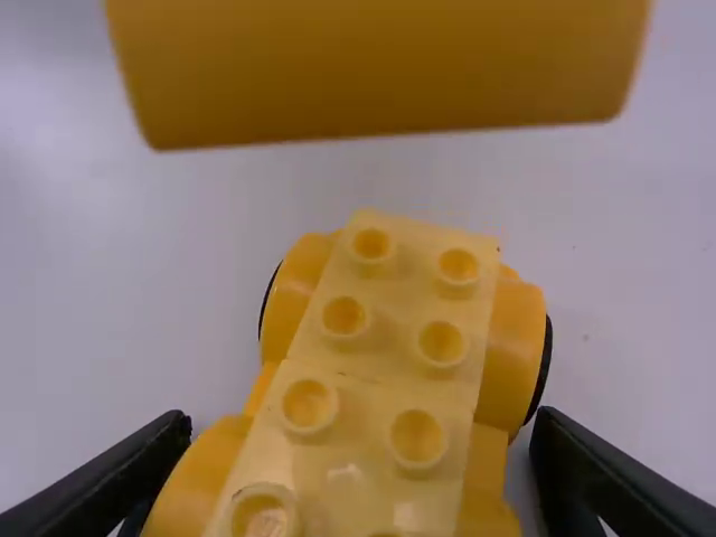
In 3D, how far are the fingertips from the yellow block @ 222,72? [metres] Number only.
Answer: 0.086
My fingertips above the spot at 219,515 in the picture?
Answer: yes
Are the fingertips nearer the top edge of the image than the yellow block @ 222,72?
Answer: no
